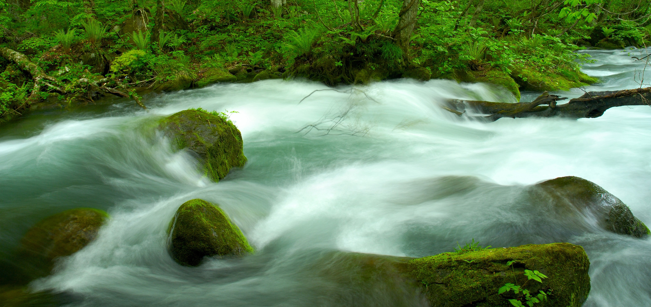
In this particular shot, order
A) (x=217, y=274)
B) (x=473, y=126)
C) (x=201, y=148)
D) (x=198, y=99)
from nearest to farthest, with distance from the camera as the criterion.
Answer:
(x=217, y=274) < (x=201, y=148) < (x=473, y=126) < (x=198, y=99)

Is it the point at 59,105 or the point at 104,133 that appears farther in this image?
the point at 59,105

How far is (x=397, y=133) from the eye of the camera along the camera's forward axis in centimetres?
638

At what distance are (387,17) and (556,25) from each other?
12938mm

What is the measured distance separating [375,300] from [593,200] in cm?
238

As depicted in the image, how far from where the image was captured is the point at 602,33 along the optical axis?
16.1 m

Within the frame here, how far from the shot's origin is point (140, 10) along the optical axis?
1009 centimetres

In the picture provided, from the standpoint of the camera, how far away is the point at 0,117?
668 centimetres

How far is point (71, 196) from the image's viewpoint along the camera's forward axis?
3721 millimetres

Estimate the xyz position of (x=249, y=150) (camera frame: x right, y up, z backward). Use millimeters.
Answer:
(-1271, 43, -5789)

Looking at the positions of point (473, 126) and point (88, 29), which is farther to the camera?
point (88, 29)

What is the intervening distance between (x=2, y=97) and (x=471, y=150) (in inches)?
344

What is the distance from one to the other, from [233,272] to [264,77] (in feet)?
24.2

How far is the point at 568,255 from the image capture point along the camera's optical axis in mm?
2229

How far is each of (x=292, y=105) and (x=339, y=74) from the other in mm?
1670

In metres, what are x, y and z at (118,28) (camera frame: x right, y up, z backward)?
(-6.34, 3.82, -10.66)

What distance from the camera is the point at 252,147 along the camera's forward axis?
5.95 meters

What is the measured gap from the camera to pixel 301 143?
6074 mm

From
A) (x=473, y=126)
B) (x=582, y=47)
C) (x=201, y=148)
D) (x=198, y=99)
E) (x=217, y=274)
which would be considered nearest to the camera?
(x=217, y=274)

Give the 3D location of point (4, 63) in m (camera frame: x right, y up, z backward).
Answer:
(-8.05, 2.26, -8.72)

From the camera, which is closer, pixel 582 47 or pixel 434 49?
pixel 434 49

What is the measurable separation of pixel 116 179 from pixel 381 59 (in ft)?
21.0

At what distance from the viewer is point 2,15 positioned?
9.91 m
